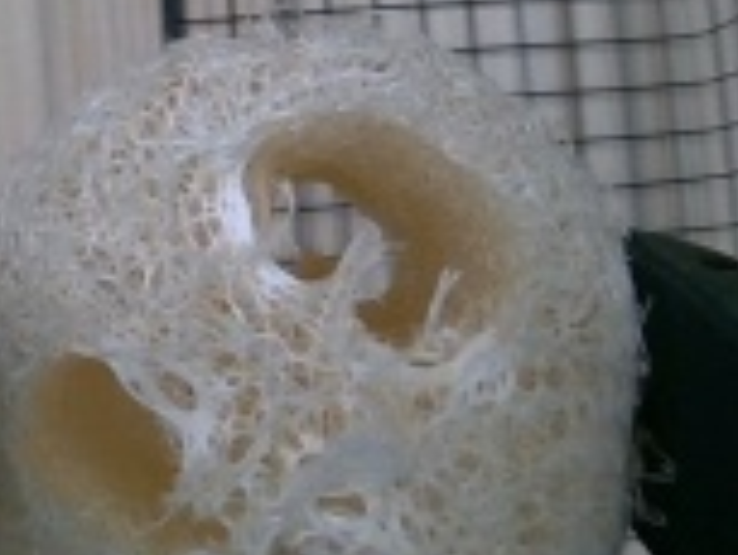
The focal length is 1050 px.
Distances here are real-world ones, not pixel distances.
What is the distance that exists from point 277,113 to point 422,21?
209mm

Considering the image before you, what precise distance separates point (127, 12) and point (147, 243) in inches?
8.10

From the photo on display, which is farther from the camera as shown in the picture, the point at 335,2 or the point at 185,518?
the point at 335,2

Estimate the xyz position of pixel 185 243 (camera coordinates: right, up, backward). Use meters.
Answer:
(-0.014, 0.003, -0.080)

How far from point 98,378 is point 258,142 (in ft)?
0.074

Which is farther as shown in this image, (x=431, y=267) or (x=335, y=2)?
(x=335, y=2)

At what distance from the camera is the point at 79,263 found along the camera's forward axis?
3.15 inches

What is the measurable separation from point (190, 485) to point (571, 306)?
33 millimetres

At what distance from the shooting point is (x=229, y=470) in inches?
3.08

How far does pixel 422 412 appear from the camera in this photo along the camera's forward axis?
0.081 metres

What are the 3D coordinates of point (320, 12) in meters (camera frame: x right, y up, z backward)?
(-0.013, 0.071, -0.278)

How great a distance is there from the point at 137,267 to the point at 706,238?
24.3cm

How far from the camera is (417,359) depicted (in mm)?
83

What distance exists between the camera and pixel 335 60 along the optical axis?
0.281ft

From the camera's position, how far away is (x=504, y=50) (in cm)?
28.8

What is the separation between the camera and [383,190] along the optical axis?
0.284ft

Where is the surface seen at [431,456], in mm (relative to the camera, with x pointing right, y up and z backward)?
(4, -13, -81)

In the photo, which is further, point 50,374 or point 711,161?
point 711,161

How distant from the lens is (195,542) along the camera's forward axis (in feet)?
0.258

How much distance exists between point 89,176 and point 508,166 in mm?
33

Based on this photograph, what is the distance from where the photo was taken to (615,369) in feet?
0.293
